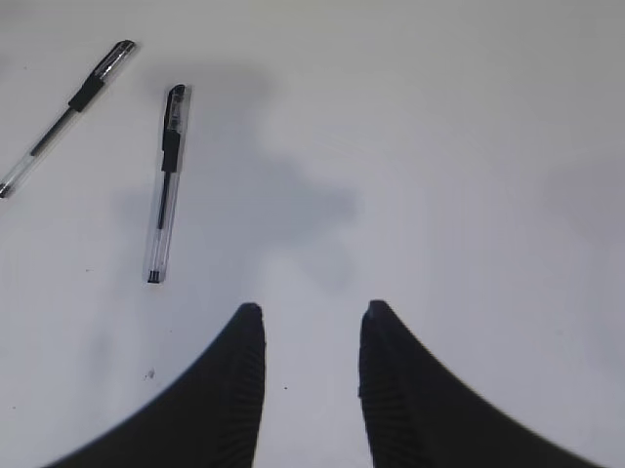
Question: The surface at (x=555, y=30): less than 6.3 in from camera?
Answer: No.

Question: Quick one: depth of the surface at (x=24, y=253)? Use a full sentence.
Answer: In this image, the depth of the surface at (x=24, y=253) is roughly 13.6 in.

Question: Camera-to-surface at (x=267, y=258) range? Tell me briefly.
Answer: The camera depth at the surface at (x=267, y=258) is 13.9 in.

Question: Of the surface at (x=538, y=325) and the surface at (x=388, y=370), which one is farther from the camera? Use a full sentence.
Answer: Comparing the surface at (x=538, y=325) and the surface at (x=388, y=370), the more distant object is the surface at (x=538, y=325).

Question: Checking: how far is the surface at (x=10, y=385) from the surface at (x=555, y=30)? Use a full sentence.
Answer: The direct distance between the surface at (x=10, y=385) and the surface at (x=555, y=30) works out to 19.2 in.

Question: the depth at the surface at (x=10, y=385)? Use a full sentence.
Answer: From the look of it, the surface at (x=10, y=385) is 13.0 in from the camera.

